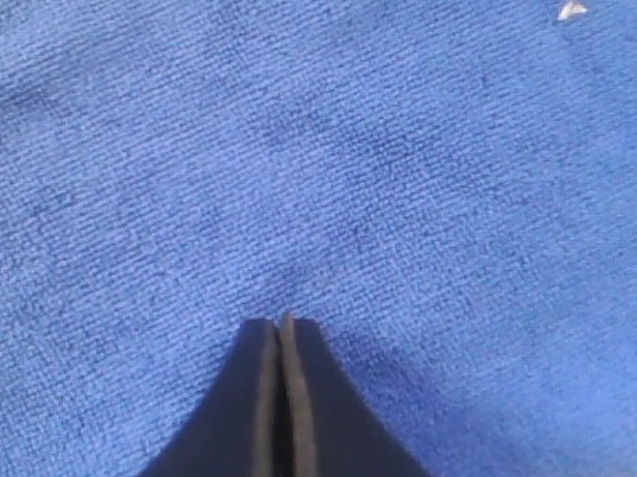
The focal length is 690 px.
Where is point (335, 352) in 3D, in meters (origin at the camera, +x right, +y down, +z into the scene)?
(0.003, 0.019, 0.118)

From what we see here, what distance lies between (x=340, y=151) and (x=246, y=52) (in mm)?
23

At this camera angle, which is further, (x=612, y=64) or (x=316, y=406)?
(x=612, y=64)

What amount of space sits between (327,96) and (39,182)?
0.166 feet

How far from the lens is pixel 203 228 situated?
0.378ft

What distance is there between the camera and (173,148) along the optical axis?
11.4 centimetres

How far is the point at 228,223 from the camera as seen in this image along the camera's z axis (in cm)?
11.6

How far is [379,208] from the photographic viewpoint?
0.390 feet

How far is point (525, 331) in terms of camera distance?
12.3 cm

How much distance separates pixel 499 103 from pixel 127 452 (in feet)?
0.282

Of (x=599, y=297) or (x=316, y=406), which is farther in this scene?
(x=599, y=297)

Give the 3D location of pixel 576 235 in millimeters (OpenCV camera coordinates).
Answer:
(44, -1, 124)

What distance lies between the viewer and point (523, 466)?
0.124 meters

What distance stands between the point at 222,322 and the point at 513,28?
71mm

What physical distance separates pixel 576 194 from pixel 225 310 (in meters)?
0.064

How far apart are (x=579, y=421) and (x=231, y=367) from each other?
0.208 feet

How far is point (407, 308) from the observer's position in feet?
0.393

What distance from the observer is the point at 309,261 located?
0.118 meters

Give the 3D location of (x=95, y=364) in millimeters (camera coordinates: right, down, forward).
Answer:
(-37, 21, 114)

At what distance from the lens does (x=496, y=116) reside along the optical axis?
121 mm
